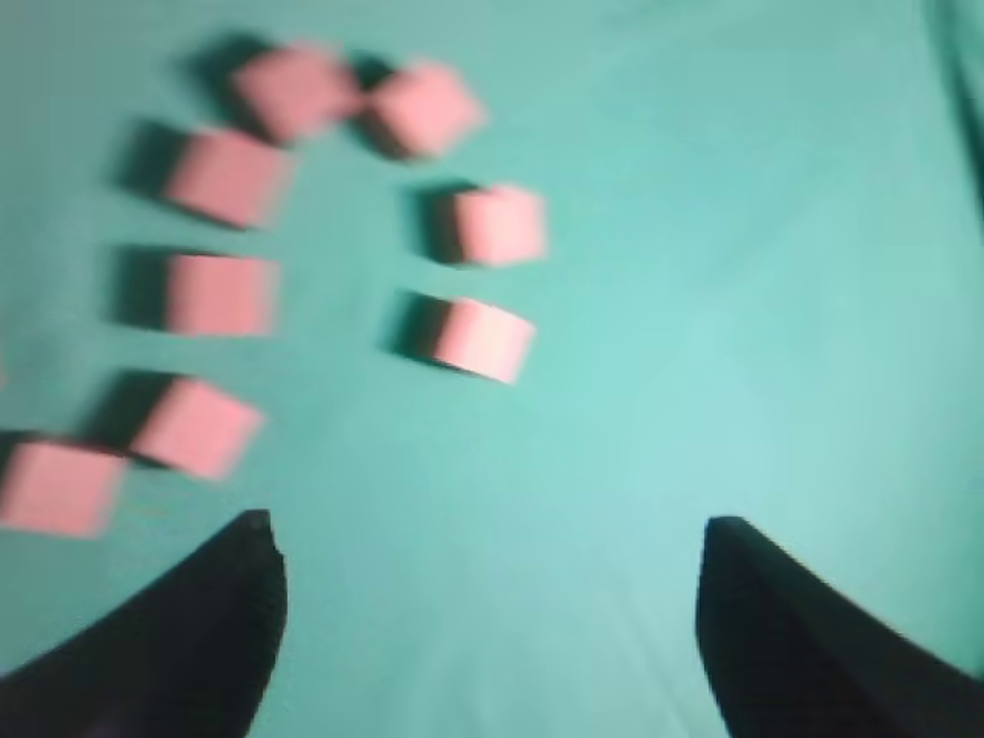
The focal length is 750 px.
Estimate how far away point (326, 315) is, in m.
0.330
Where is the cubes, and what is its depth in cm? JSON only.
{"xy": [485, 337], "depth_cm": 33.5}
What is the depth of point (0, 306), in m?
0.280
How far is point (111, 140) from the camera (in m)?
0.291
